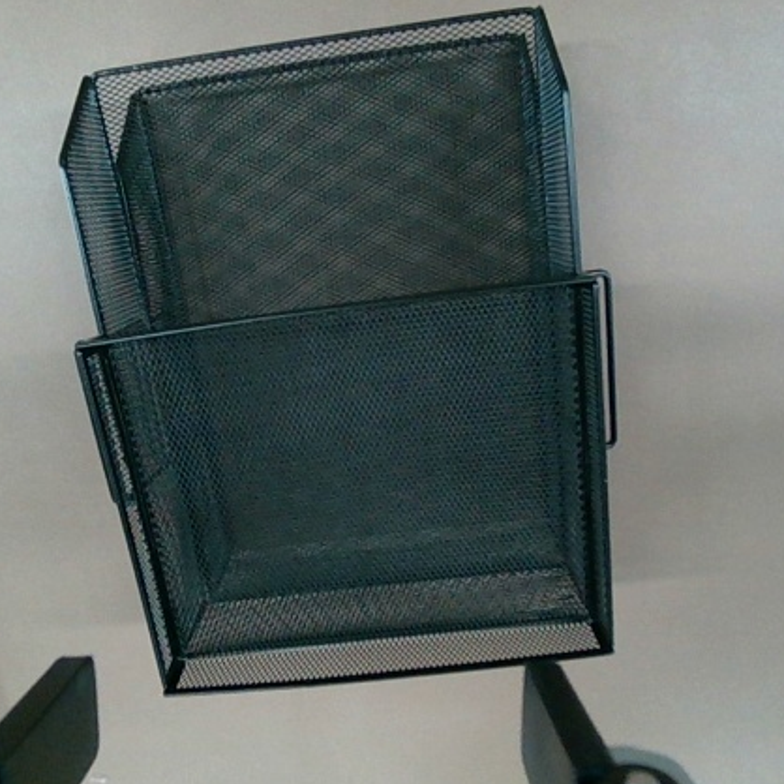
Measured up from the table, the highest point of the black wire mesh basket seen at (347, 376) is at 6 inches.
